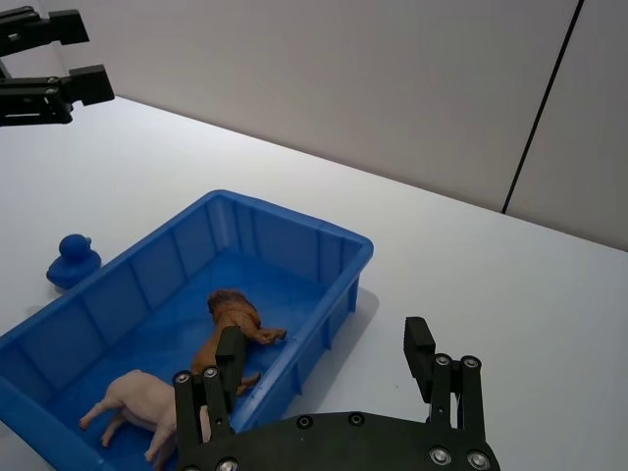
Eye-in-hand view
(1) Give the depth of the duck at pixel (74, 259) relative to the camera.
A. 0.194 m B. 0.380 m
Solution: B
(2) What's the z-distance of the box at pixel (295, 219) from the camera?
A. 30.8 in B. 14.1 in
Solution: B
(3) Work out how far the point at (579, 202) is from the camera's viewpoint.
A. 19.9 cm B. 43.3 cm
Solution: B
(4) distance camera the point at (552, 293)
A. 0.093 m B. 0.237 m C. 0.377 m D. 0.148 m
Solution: C
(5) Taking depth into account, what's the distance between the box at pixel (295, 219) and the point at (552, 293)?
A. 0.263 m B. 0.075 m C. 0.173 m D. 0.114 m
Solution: A
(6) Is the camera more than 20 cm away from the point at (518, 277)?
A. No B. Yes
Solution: B
